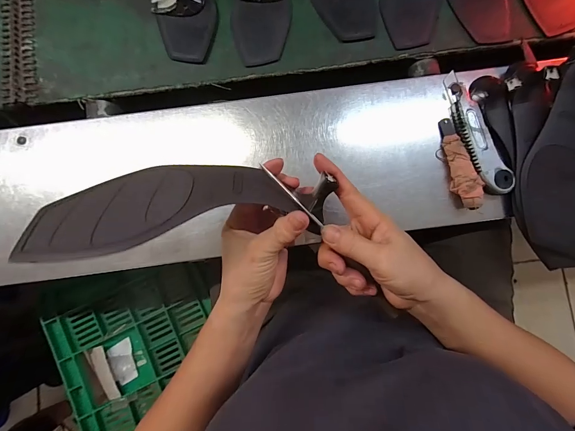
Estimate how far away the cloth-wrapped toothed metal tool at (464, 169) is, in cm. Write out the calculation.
Edges: (438, 122), (481, 206)
Actual size across the line of sight ≈ 11.6 cm
Size in the image = √((481 - 438)² + (206 - 122)²) = 94 px
Focal length ≈ 300 px
Depth = focal length · actual size / size in the image = 300 · 11.6 / 94 = 37.0 cm
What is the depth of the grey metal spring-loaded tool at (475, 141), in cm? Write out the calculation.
Edges: (447, 75), (507, 193)
Actual size across the line of sight ≈ 16.7 cm
Size in the image = √((507 - 447)² + (193 - 75)²) = 132 px
Depth = focal length · actual size / size in the image = 300 · 16.7 / 132 = 38.0 cm
